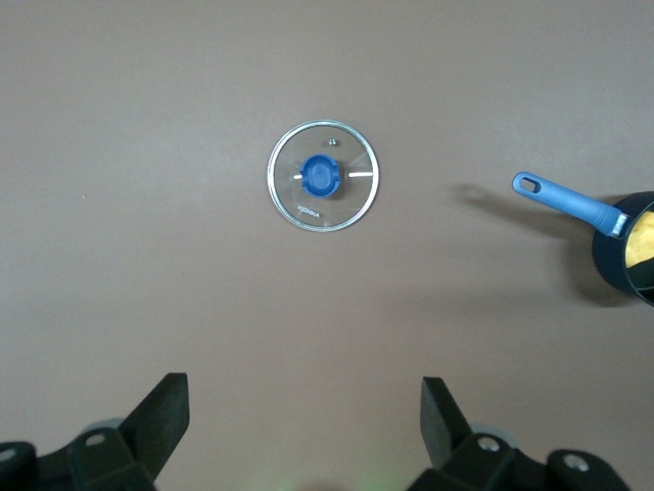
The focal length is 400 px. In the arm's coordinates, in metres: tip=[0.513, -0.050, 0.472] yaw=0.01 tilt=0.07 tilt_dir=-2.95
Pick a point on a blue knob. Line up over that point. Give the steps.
Blue knob: at (319, 171)
Spot straight below the gripper: (343, 258)
Gap right in the image ≈ -0.031 m
Gap up in the image ≈ 0.133 m
Image right, in the arm's axes = (cos(yaw), sin(yaw)) = (cos(0.01), sin(0.01)) = (1.000, 0.010)
Image up, in the arm's axes = (-sin(yaw), cos(yaw)) = (-0.010, 1.000)
Move = gap right × image right + gap up × image up = -0.031 × (1.000, 0.010) + 0.133 × (-0.010, 1.000) = (-0.032, 0.133) m
Target = tip + move = (0.513, -0.050) + (-0.032, 0.133) = (0.481, 0.083) m
Length of the move = √((-0.032)² + 0.133²) = 0.137 m
Already lined up (within 0.02 m)? 0.137 ≥ 0.02, so no
